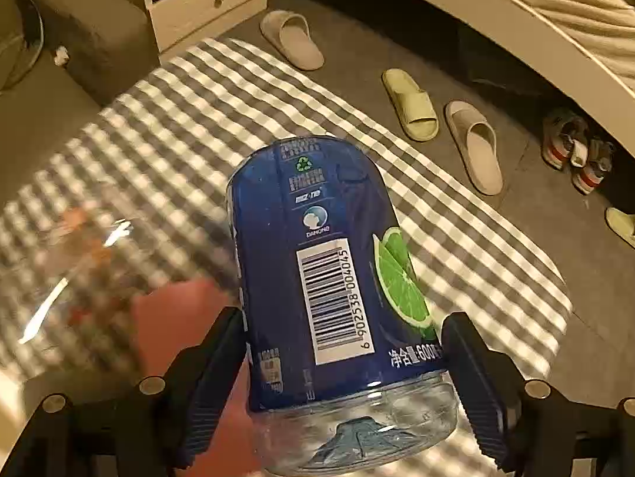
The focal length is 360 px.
Query: What's the actual width across the blue bottle @ x=350, y=390?
Result: 5.5 cm
Query: How much distance separates the camera from the blue bottle @ x=350, y=390?
Result: 8.6 cm
Query: What is the direct line distance between the blue bottle @ x=350, y=390 and the checked cloth @ x=170, y=142?
Result: 22.6 cm
Query: Give me the range from the camera to the checked cloth @ x=170, y=142.
Result: 24.1 cm
